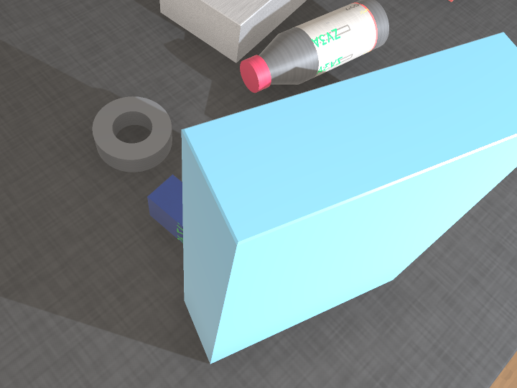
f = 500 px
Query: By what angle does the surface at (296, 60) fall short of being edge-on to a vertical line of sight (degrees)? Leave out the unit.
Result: 42
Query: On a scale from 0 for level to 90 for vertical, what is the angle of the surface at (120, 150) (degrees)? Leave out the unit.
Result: 0
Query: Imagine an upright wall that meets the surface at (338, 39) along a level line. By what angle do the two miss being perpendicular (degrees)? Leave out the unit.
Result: 39
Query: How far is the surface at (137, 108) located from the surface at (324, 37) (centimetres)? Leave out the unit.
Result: 17.6
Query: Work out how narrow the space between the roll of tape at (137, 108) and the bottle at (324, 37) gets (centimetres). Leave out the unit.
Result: 8.0
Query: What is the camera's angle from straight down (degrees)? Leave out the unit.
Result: 29
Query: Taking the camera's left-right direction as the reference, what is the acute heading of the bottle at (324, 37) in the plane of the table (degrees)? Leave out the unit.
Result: 34
